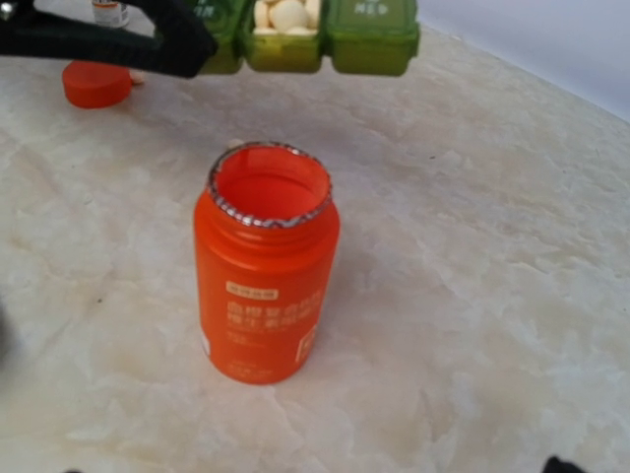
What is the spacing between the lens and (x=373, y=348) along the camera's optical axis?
0.25m

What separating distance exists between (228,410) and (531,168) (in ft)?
0.94

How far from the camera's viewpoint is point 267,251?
0.16 m

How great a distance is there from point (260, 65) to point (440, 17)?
1.491 ft

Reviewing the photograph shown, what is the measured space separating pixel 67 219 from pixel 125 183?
0.141 ft

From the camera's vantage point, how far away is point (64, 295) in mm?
242

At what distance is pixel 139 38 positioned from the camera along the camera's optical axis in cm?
15.2

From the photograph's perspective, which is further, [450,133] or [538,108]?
[538,108]

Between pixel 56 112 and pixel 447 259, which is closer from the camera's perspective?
pixel 447 259

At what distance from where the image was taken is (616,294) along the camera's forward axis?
0.29m

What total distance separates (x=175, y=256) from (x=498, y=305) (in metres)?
0.18

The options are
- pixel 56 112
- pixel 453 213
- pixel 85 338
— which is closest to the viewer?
pixel 85 338

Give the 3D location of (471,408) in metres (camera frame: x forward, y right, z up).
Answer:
(0.229, 0.078, -0.083)

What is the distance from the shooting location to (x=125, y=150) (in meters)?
0.32

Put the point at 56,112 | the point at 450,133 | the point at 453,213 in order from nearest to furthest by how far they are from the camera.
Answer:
the point at 453,213, the point at 56,112, the point at 450,133

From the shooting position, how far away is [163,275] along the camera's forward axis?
25.8cm

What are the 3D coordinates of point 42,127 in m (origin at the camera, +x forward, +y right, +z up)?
(0.328, -0.190, 0.078)

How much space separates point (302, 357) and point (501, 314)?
120 mm

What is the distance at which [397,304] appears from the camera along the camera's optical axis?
0.27m

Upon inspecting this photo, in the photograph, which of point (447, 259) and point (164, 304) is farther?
point (447, 259)

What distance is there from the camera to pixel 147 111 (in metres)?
0.35

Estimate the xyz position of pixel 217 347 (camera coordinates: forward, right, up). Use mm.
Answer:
(207, -39, -47)

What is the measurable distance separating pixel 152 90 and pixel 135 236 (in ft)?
0.49
